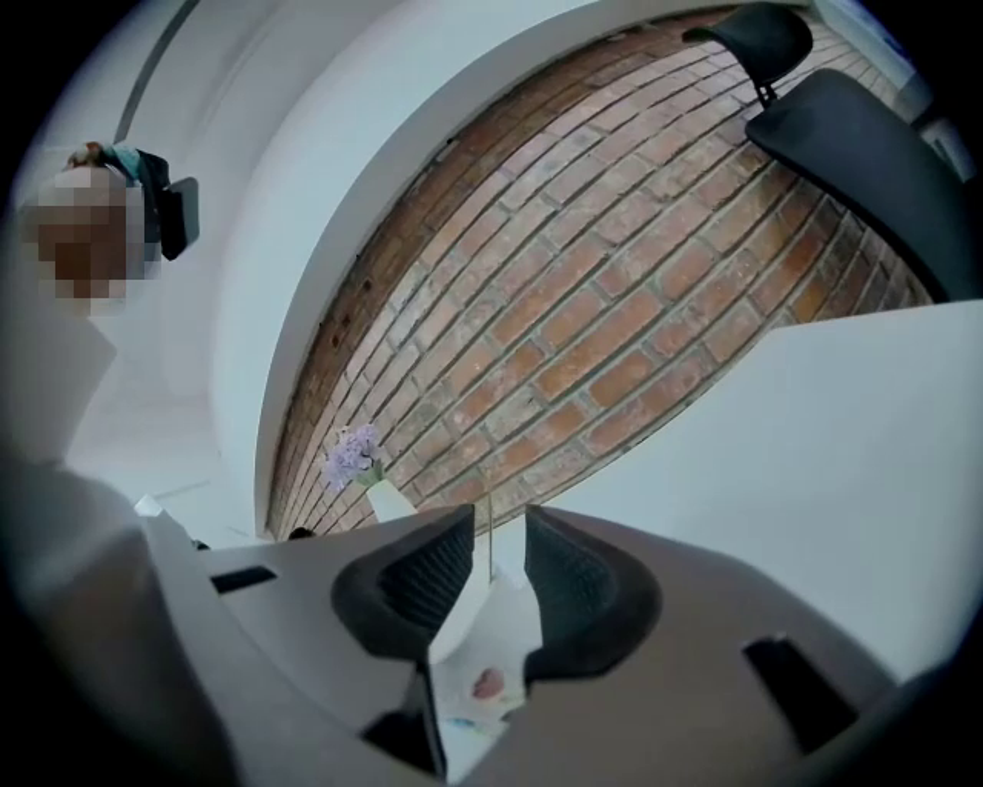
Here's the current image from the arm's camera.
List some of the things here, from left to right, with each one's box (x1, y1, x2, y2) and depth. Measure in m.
- purple flower: [323, 424, 381, 492]; 0.358 m
- white vase: [367, 480, 416, 523]; 0.379 m

